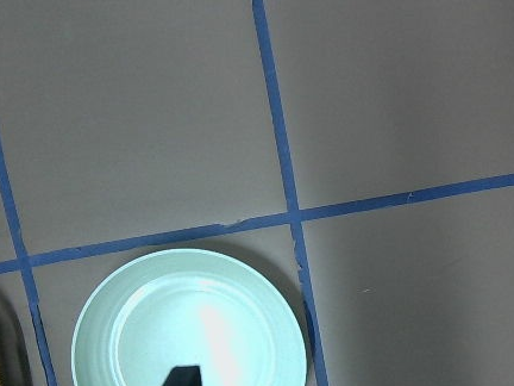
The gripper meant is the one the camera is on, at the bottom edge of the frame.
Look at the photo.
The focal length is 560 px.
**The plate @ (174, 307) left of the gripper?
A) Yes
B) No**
A)

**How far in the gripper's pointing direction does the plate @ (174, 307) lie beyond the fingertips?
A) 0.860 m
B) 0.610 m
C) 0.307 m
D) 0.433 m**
C)

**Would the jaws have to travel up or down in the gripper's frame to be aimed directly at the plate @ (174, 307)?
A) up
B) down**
B)

